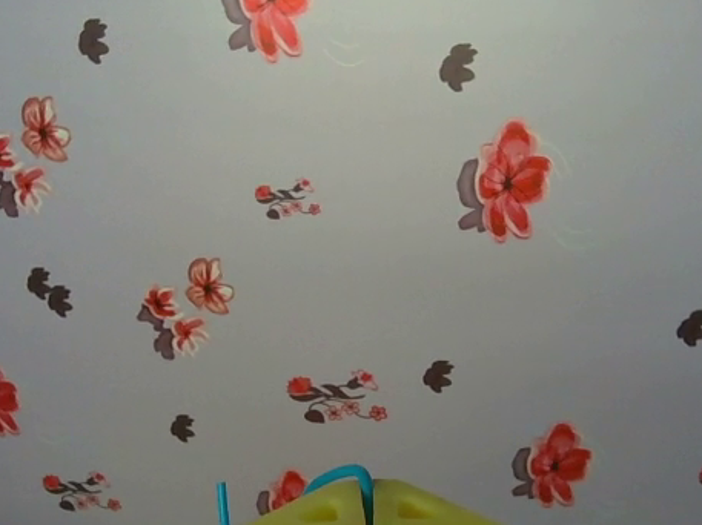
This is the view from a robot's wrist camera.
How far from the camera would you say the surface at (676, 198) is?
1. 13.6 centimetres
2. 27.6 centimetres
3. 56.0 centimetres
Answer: 3. 56.0 centimetres
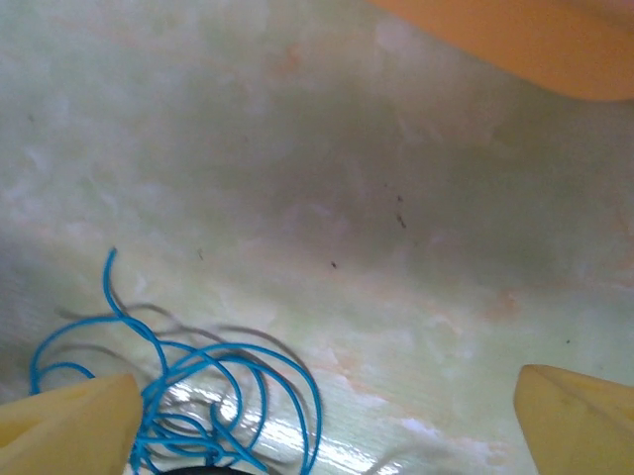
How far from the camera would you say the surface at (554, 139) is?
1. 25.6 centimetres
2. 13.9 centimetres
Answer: 2. 13.9 centimetres
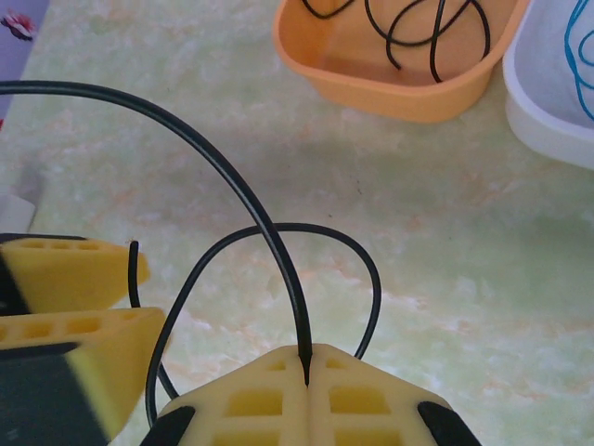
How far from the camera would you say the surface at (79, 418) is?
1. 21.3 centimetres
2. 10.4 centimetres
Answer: 2. 10.4 centimetres
